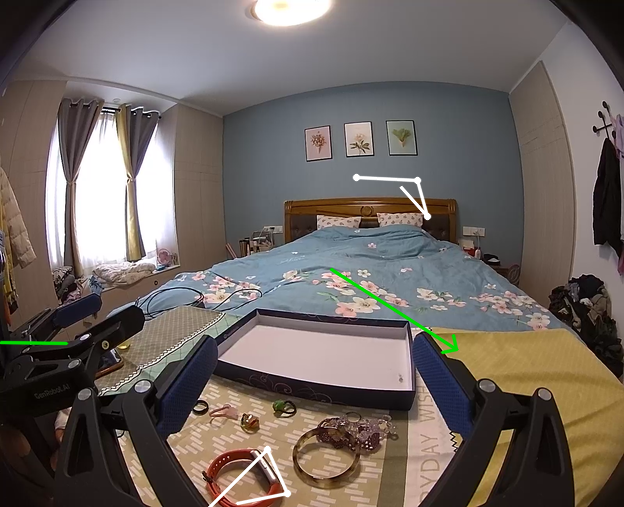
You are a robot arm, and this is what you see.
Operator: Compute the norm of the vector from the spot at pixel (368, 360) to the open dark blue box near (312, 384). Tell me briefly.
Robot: roughly 0.119 metres
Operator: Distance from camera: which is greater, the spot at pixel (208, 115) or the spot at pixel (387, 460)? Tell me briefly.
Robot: The spot at pixel (208, 115) is the more distant one.
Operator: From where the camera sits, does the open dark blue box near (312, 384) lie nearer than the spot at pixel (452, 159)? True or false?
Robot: True
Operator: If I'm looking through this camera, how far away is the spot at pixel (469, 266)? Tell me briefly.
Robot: 1.129 metres, roughly.
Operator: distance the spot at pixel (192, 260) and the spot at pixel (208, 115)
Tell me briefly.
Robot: I'd say 1.897 metres.
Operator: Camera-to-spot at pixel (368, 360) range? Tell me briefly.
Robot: It's roughly 0.339 metres from the lens.
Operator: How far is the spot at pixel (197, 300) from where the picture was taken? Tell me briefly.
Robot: It's 0.838 metres away.
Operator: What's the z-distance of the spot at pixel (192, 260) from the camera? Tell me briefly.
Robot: Looks like 2.512 metres.
